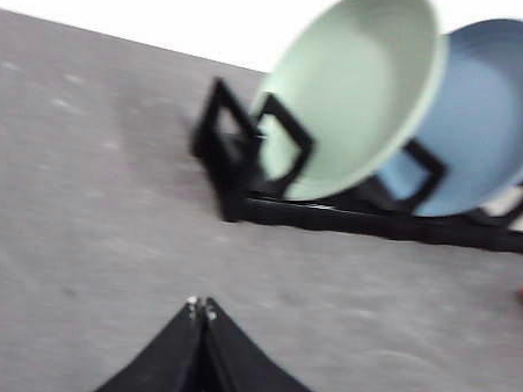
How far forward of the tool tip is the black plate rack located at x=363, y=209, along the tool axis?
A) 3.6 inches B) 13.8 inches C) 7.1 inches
B
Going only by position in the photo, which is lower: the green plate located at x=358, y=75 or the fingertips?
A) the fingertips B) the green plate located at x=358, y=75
A
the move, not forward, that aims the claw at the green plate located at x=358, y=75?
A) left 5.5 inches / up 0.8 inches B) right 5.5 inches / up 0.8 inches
B
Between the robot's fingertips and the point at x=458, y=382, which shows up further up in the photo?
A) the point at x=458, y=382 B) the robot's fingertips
B
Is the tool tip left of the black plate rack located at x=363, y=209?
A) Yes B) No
A
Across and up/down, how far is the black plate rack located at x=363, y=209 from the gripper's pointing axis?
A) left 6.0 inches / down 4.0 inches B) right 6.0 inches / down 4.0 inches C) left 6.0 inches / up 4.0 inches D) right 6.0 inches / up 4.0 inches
B
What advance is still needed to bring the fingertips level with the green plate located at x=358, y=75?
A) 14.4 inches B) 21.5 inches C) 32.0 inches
A
